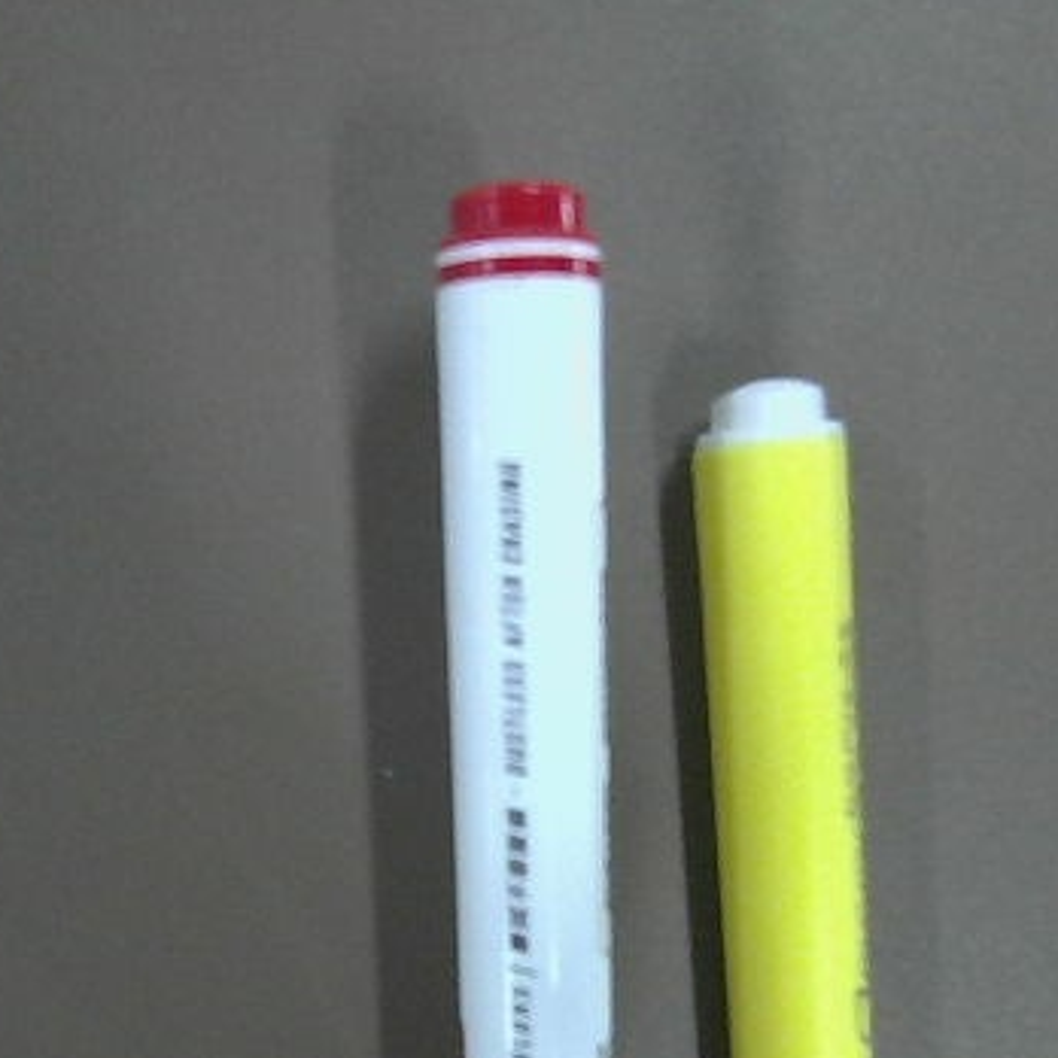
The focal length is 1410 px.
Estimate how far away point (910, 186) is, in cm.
15.1
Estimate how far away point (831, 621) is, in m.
0.14
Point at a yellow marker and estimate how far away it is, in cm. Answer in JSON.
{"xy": [776, 521], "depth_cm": 14.2}
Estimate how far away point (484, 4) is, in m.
0.15
